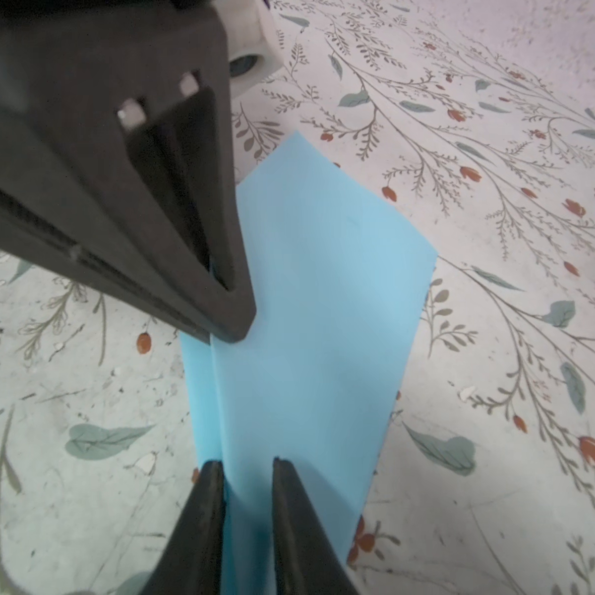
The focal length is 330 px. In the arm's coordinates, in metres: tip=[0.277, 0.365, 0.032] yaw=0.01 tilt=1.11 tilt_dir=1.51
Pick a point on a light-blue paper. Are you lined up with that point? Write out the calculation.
Light-blue paper: pixel (317, 309)
Going straight down, the gripper lands at: (243, 482)
Offset right in the image ≈ 0.031 m
Offset up in the image ≈ 0.060 m
Image right, in the arm's axes = (cos(yaw), sin(yaw)) = (cos(0.01), sin(0.01)) = (1.000, 0.010)
Image up, in the arm's axes = (-sin(yaw), cos(yaw)) = (-0.010, 1.000)
Move = offset right · image right + offset up · image up = 0.031 · (1.000, 0.010) + 0.060 · (-0.010, 1.000) = (0.030, 0.060) m
New position = tip + move = (0.277, 0.365) + (0.030, 0.060) = (0.307, 0.425) m
Distance to move = √(0.030² + 0.060²) = 0.067 m
Lined up (within 0.02 m)? 0.067 ≥ 0.02, so no
